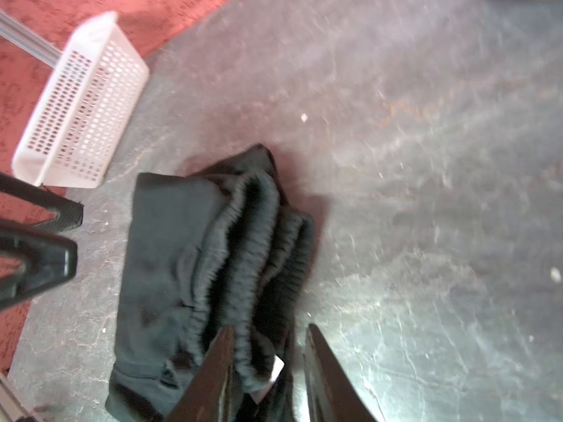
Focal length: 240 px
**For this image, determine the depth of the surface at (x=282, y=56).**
31.9 centimeters

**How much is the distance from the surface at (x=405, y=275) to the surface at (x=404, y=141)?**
10.9 centimeters

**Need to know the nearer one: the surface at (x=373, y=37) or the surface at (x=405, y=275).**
the surface at (x=405, y=275)

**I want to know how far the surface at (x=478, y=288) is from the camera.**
17.3 centimeters

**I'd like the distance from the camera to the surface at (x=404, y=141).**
21.9 centimeters

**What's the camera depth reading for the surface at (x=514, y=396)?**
15.4 centimeters

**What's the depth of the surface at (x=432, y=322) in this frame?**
18.0 centimeters

